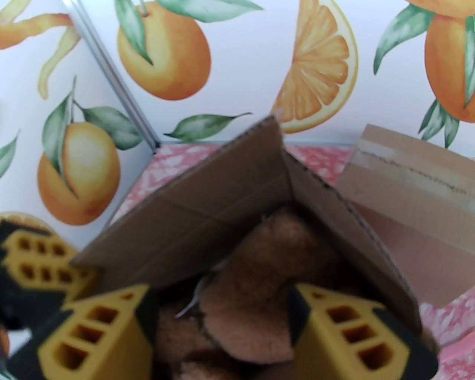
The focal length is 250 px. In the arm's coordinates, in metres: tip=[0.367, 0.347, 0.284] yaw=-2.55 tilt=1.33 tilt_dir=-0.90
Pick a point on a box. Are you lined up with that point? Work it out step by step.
Box: at (413, 189)
Going straight down, the gripper lands at: (272, 338)
Offset right in the image ≈ 0.166 m
Offset up in the image ≈ 0.100 m
Image right, in the arm's axes = (cos(yaw), sin(yaw)) = (cos(-2.55), sin(-2.55)) = (-0.830, -0.558)
Image up, in the arm's axes = (-sin(yaw), cos(yaw)) = (0.558, -0.830)
Move = offset right × image right + offset up × image up = 0.166 × (-0.830, -0.558) + 0.100 × (0.558, -0.830) = (-0.082, -0.176) m
Target = tip + move = (0.367, 0.347) + (-0.082, -0.176) = (0.285, 0.171) m
Length of the move = √((-0.082)² + (-0.176)²) = 0.194 m
Lined up (within 0.02 m)? 0.194 ≥ 0.02, so no
